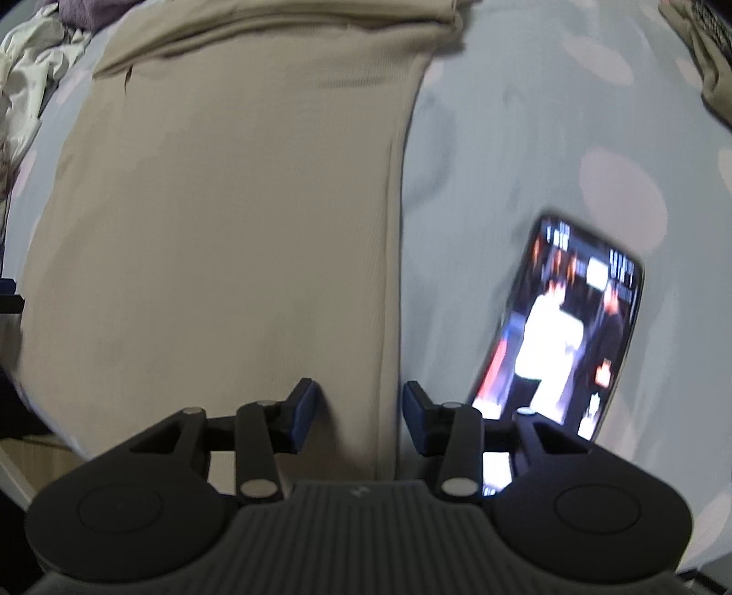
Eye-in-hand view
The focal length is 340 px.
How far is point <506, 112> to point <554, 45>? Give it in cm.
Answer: 11.5
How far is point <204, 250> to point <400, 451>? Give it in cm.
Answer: 15.3
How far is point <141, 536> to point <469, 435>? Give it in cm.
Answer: 7.3
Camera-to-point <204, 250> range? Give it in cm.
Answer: 18.4
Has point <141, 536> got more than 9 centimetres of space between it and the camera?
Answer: Nope.
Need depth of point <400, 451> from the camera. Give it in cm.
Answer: 15.0
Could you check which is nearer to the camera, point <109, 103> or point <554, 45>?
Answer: point <554, 45>
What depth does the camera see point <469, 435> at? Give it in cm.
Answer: 7.6
